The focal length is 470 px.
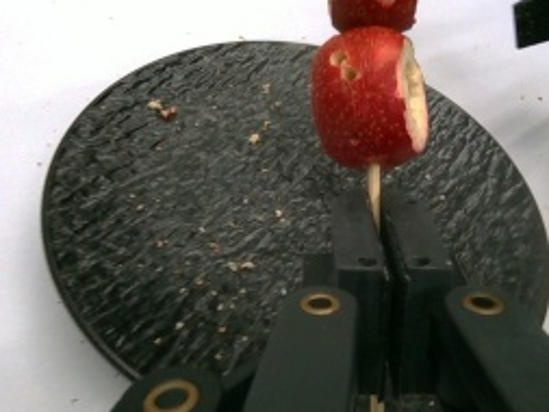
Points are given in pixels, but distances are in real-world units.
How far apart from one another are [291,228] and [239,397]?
0.442 feet

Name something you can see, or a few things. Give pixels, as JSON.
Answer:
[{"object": "thin wooden skewer", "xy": [372, 187]}]

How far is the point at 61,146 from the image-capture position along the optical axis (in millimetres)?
193

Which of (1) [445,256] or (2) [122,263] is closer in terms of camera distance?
(1) [445,256]

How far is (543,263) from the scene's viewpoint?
7.41 inches

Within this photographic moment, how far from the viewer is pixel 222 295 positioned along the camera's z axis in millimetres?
173

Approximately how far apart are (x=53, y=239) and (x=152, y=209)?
0.038 metres

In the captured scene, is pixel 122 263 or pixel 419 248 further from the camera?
pixel 122 263

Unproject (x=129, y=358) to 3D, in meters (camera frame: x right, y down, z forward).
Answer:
(-0.042, 0.045, 0.144)

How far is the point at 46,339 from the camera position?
0.169m

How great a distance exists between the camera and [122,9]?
0.996ft

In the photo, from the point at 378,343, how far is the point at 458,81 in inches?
10.96

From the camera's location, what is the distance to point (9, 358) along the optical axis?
16.3 cm

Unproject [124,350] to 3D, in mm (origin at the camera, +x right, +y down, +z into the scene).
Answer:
(-44, 43, 146)

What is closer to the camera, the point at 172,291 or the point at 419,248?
the point at 419,248

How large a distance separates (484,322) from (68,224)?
15.0 cm

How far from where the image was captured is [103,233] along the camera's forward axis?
17.7 cm

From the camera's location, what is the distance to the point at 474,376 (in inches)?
2.33
